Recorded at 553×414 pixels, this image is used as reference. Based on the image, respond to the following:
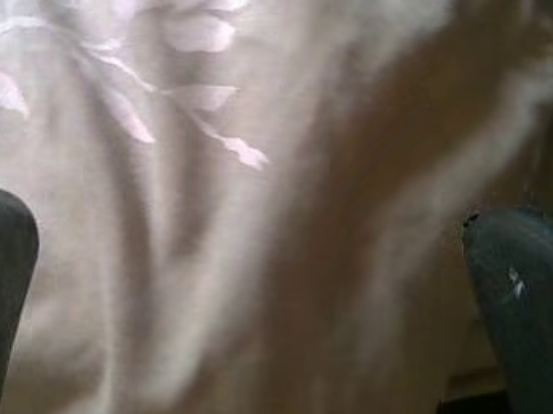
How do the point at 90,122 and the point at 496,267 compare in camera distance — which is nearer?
the point at 496,267

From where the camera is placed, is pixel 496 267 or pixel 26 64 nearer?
pixel 496 267

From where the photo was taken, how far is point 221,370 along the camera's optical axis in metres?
0.153

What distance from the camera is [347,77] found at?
15.8cm

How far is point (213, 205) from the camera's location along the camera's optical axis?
157 mm

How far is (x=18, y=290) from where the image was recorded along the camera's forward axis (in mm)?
95

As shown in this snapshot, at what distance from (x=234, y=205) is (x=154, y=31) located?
0.052 metres

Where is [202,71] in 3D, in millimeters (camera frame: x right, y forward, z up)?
(-19, 164, 35)

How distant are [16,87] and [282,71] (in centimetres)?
7.0

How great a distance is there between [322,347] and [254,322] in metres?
0.021

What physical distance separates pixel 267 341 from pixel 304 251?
0.077 ft

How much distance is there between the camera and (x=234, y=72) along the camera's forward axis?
0.534 ft

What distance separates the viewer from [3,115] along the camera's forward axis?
0.162 meters

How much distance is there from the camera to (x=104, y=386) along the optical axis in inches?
6.07

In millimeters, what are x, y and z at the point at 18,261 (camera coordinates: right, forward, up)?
(-39, 94, -8)

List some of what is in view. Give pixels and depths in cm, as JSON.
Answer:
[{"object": "quilt", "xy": [173, 96], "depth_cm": 16.2}]

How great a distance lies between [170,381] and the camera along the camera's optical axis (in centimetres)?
15.2
